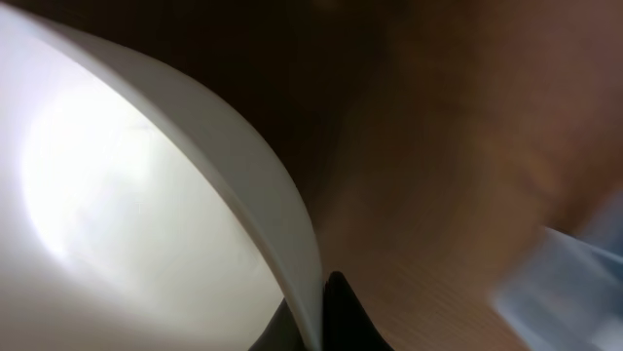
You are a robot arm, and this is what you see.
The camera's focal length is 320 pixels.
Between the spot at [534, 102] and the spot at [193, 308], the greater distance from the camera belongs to the spot at [534, 102].
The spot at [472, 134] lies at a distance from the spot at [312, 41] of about 11.5cm.
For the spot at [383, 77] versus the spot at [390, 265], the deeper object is the spot at [390, 265].
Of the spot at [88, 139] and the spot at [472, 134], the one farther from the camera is the spot at [472, 134].
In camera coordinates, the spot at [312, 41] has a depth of 16.2cm.
